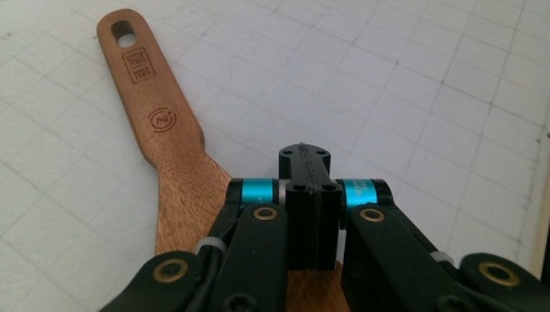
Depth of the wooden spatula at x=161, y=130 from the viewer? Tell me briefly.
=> Looking through the camera, the wooden spatula at x=161, y=130 is about 10.4 cm away.
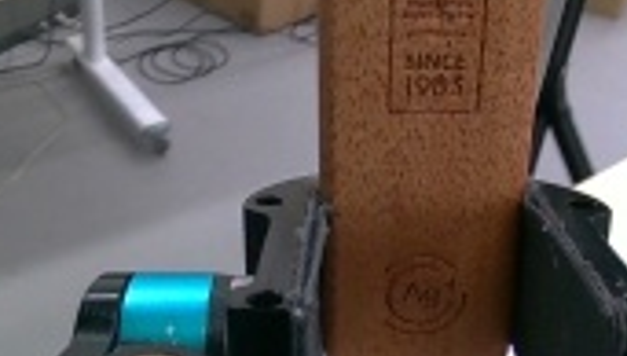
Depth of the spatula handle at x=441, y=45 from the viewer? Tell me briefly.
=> Looking through the camera, the spatula handle at x=441, y=45 is about 8.4 cm away.
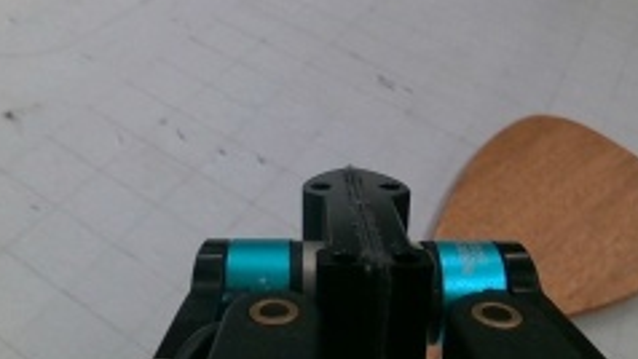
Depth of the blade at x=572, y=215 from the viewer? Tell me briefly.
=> Looking through the camera, the blade at x=572, y=215 is about 20.7 cm away.
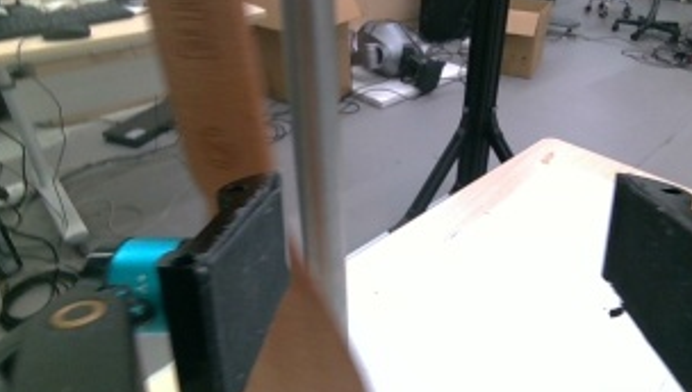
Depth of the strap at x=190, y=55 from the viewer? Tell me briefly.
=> Looking through the camera, the strap at x=190, y=55 is about 11.7 cm away.
